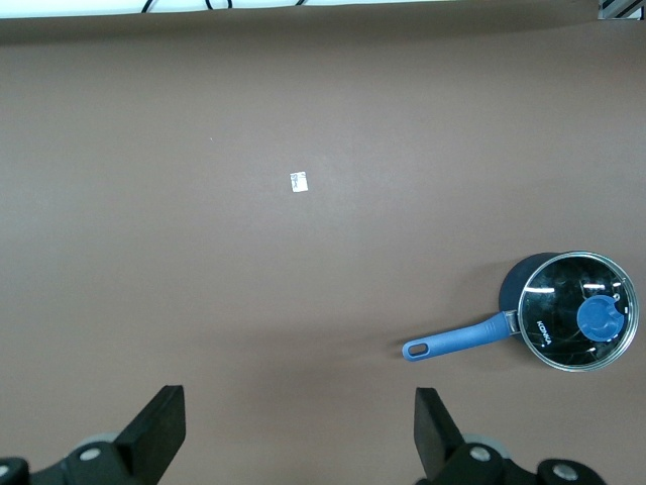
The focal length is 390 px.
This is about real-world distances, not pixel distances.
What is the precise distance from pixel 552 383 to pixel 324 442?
38.6cm

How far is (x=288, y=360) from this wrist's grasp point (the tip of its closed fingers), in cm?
49.6

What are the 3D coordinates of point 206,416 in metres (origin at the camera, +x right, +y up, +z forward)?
(-0.200, -0.283, 0.649)

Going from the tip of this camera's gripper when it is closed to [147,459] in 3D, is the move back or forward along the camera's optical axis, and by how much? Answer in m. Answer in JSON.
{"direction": "back", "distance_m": 0.045}

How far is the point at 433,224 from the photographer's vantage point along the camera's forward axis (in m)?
0.630

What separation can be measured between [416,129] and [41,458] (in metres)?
0.831

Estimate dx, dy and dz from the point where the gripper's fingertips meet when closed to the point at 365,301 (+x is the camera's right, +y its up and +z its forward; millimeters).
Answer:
(75, -26, 472)

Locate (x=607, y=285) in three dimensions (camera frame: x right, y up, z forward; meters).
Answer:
(0.401, -0.055, 0.553)

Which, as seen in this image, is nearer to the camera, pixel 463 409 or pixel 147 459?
pixel 147 459

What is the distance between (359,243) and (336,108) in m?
0.219

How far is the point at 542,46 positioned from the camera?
2.023 ft

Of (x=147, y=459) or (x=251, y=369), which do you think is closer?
(x=147, y=459)

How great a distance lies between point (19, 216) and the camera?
64.7cm

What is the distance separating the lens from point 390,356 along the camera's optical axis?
63.8 cm

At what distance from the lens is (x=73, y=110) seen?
2.093ft

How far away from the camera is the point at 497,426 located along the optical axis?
2.086 ft

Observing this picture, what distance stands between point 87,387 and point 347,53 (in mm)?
701

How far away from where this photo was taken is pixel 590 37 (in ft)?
2.015

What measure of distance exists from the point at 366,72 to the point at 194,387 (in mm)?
588

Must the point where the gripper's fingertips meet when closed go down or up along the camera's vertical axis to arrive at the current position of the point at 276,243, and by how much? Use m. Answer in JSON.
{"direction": "up", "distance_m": 0.069}

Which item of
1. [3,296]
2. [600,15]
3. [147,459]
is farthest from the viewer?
[3,296]

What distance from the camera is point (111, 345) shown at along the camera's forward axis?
2.133ft

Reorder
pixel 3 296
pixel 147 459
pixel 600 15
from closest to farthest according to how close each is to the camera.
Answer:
pixel 147 459 < pixel 600 15 < pixel 3 296

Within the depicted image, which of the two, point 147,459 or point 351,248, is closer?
point 147,459

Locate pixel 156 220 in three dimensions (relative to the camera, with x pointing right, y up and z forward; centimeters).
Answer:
(-27.8, 4.3, 64.2)

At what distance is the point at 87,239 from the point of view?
64.6 centimetres

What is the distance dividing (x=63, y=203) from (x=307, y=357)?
0.479 metres
